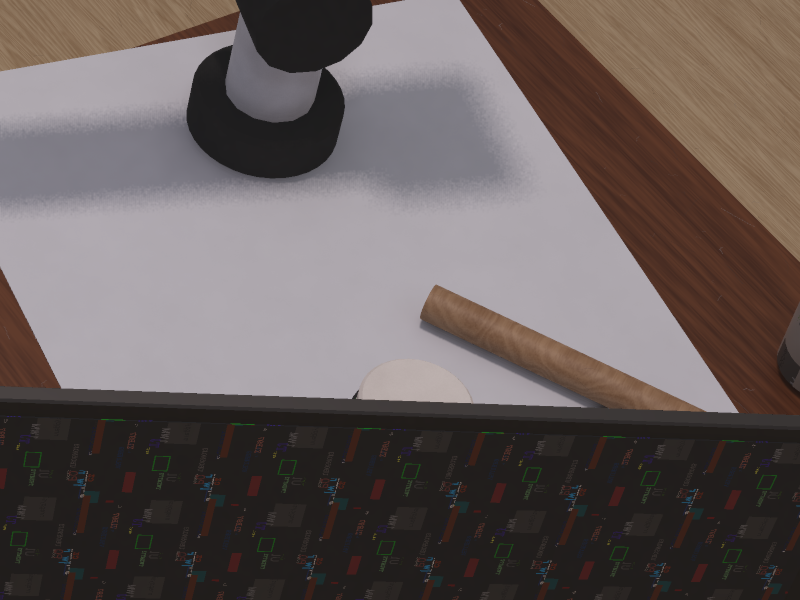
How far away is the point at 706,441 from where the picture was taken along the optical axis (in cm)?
116.5

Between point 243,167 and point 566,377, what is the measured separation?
26.5 centimetres

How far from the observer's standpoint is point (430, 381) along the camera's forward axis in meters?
1.68

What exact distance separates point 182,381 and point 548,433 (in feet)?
2.20

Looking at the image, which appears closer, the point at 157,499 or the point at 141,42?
the point at 157,499

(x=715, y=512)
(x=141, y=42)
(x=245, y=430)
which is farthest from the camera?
(x=141, y=42)

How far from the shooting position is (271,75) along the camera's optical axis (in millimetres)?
1886

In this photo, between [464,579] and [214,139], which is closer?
[464,579]

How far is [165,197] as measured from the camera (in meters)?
1.90

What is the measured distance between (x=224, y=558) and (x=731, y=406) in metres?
0.75

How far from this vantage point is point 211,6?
10.458 feet

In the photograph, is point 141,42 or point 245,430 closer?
point 245,430

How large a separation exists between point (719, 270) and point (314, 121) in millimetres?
295

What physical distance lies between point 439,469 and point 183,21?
2055 mm

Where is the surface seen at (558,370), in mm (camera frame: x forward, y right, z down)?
(1837, 101, 45)

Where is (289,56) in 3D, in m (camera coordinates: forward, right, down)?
(1.854, -0.071, -0.157)

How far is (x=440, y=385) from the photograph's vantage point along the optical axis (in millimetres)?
1679

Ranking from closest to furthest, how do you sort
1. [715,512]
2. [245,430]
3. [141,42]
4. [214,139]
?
[245,430] → [715,512] → [214,139] → [141,42]

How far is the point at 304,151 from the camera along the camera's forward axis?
1915 mm

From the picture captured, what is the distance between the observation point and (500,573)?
1.22 metres

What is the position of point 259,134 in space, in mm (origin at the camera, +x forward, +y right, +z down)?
(1906, -93, -110)

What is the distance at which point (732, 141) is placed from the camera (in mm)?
3210

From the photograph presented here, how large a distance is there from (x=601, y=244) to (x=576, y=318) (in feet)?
0.25
